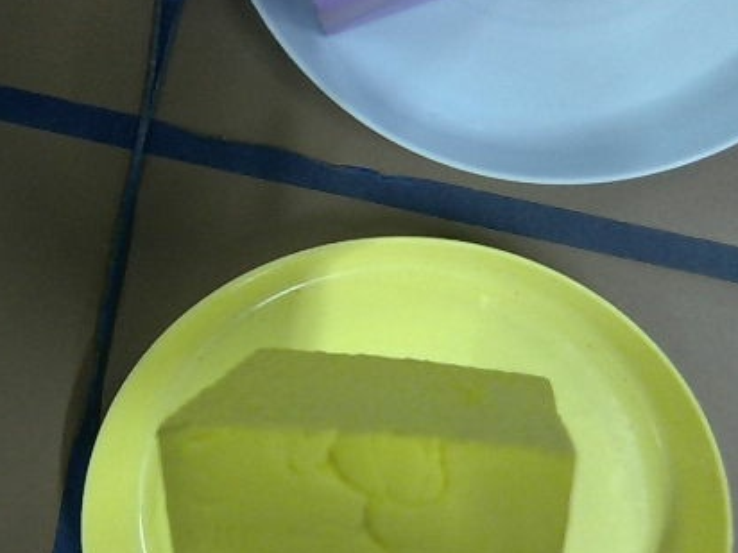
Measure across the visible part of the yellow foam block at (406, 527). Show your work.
Physical size ≈ 5.7 cm
Edge pixels: (171, 527), (565, 527)
Size in pixels = 565 − 171 = 394 px
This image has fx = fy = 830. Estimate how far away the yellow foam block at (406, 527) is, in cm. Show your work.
Depth = focal length × physical size ÷ size in pixels = 830 × 5.7 ÷ 394 = 12.0 cm
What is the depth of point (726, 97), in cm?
23.0
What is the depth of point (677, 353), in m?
0.256
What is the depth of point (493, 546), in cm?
11.7
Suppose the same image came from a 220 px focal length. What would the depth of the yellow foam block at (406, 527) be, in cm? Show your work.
Depth = focal length × physical size ÷ size in pixels = 220 × 5.7 ÷ 394 = 3.2 cm
